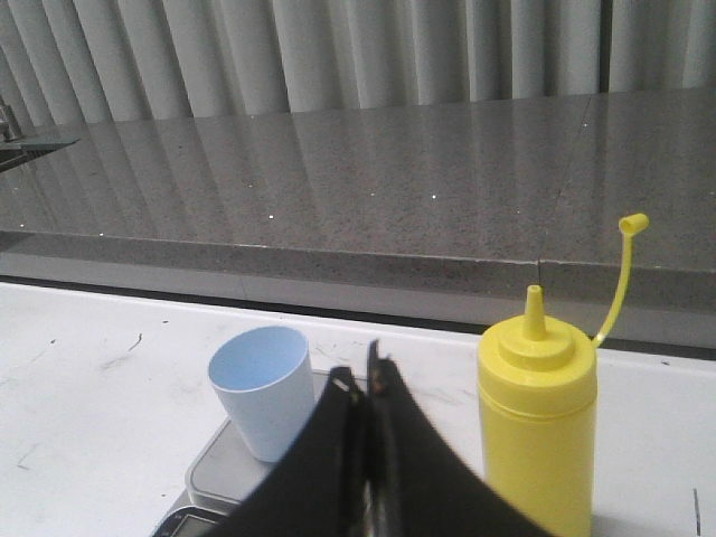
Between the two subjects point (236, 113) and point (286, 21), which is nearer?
point (286, 21)

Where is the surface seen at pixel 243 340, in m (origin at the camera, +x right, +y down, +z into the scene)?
(-0.087, 0.066, 0.431)

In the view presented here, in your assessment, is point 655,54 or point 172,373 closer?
point 172,373

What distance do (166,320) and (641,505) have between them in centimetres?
56.4

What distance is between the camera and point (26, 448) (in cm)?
54.2

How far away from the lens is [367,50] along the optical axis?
46.28 inches

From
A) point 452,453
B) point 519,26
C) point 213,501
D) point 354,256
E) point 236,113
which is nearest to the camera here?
point 452,453

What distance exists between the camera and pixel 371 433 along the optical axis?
0.314 ft

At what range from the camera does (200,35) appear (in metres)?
1.316

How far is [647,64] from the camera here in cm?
99.4

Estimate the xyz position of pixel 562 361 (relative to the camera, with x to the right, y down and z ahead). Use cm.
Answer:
(10.6, 5.4, 28.3)

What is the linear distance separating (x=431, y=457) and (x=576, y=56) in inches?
42.93

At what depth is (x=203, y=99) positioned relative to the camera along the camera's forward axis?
139.1 centimetres

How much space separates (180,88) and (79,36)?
0.991ft

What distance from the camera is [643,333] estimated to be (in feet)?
1.714

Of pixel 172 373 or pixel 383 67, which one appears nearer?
pixel 172 373

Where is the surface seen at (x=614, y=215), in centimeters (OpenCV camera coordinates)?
(27.0, -4.2, 57.6)

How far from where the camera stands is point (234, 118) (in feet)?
4.413

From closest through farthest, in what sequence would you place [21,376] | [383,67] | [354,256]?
1. [354,256]
2. [21,376]
3. [383,67]

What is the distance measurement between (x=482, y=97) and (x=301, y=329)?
27.60 inches

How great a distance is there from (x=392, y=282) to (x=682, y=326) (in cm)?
27.5

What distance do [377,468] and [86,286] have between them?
86.5cm

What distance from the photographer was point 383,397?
9.6 cm
